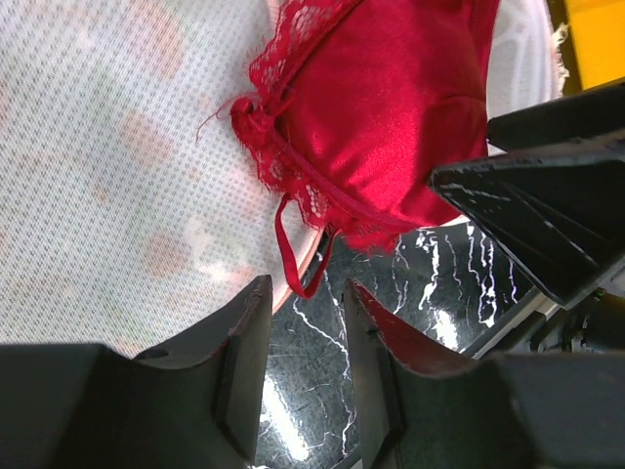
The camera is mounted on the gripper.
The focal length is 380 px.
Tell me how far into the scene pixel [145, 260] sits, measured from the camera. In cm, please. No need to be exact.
17 cm
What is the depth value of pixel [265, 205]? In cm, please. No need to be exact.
19 cm
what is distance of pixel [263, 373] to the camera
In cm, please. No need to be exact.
13 cm
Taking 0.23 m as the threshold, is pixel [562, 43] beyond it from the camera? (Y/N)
Y
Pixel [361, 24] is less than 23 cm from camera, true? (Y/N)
Y
